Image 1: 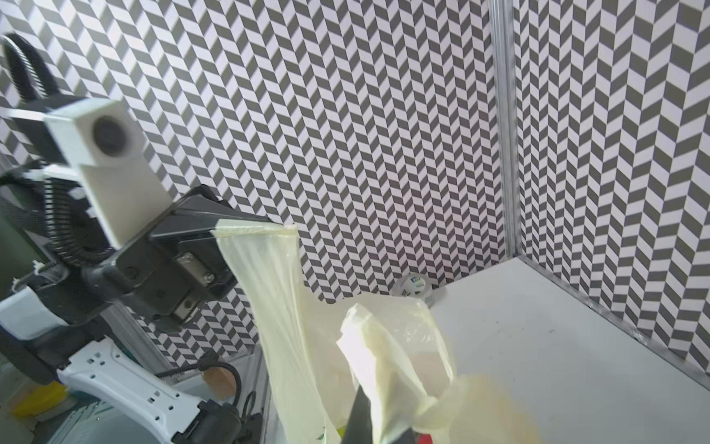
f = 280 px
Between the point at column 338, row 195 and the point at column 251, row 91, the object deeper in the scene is the point at column 338, row 195.
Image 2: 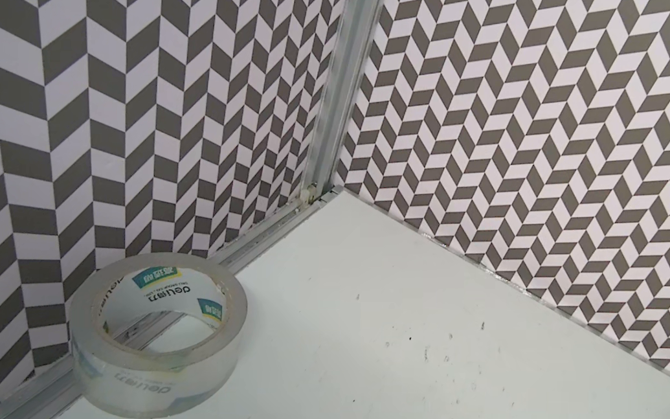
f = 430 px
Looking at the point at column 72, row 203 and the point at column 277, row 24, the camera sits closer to the point at column 72, row 203.
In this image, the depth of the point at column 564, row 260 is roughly 54.1 centimetres.
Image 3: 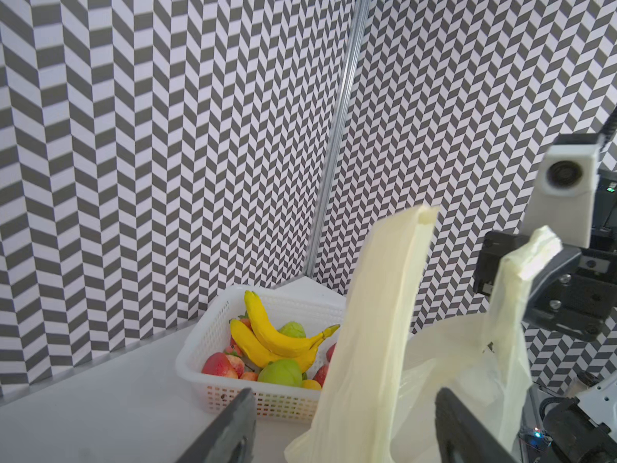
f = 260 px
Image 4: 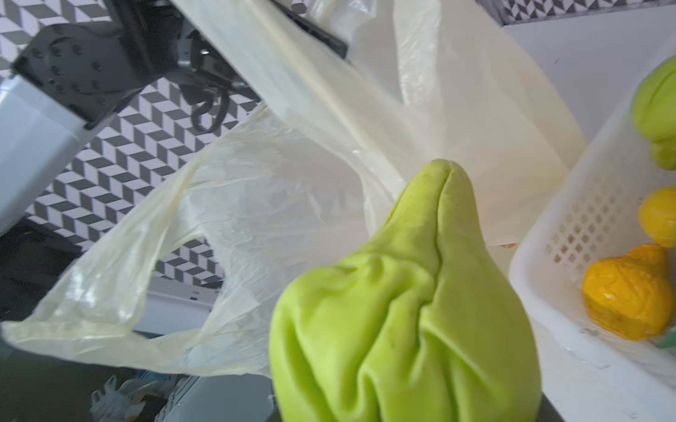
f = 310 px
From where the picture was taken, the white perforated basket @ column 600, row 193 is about 23.3 centimetres away.
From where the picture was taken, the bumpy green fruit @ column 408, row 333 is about 6.0 centimetres away.
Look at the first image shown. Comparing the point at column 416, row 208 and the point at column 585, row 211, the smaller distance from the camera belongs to the point at column 585, row 211.
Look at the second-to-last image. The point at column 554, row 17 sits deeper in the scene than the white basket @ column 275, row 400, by 15.5 centimetres.
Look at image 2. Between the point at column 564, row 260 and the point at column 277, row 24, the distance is 43.6 centimetres.
